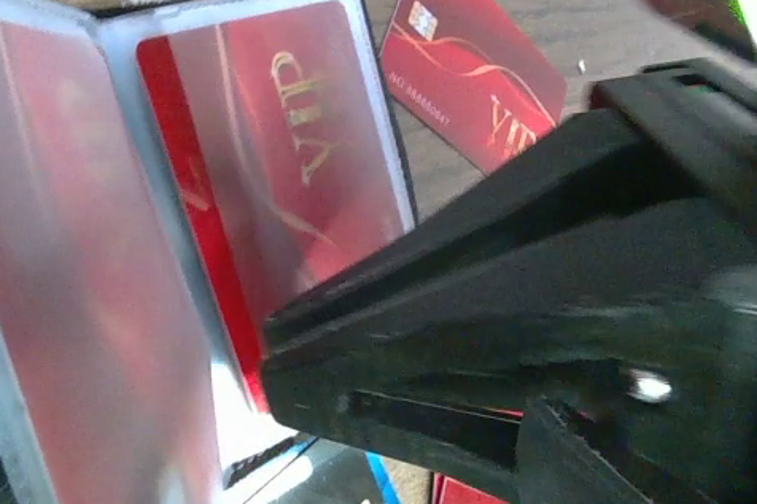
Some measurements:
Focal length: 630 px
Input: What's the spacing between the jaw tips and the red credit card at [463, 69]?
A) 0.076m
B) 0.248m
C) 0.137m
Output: C
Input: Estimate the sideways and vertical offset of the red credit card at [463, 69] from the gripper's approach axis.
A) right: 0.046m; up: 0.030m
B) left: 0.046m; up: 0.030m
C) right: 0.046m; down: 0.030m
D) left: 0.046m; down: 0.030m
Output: A
